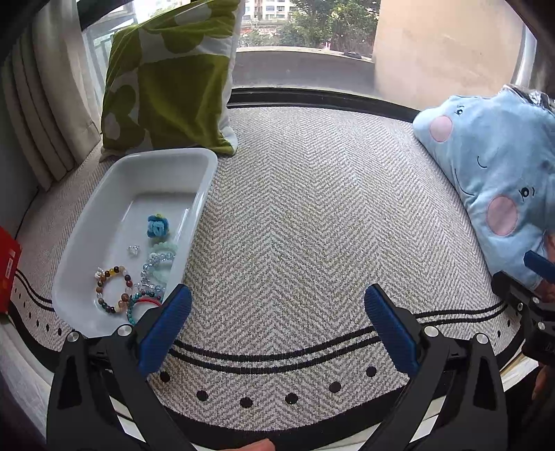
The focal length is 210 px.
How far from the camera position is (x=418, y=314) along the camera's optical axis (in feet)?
0.734

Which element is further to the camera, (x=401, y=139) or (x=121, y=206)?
(x=401, y=139)

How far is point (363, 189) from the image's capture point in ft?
1.125

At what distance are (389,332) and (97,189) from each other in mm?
397

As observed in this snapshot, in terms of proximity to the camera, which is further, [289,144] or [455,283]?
[289,144]

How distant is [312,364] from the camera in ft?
0.653

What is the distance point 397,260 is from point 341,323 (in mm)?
125

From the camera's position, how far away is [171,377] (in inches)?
7.12

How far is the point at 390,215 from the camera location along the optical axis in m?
0.313

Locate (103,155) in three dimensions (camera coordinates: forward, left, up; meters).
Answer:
(0.398, 0.453, 0.183)

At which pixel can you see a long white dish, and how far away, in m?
(104, 215), 0.265 m

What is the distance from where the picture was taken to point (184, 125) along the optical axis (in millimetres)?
340

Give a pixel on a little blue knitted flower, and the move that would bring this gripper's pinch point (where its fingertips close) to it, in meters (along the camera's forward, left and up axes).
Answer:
(158, 226), offset (0.138, 0.167, 0.034)

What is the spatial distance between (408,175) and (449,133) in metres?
0.152

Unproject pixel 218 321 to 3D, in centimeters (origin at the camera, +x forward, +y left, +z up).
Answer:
(22.6, 6.8, -11.1)

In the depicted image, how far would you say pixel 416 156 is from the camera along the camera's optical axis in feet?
1.350

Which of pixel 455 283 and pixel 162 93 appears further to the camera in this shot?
pixel 162 93

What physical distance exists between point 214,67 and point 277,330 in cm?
43.4

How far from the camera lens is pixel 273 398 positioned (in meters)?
0.177

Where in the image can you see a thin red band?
(150, 300)

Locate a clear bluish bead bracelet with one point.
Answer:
(158, 262)
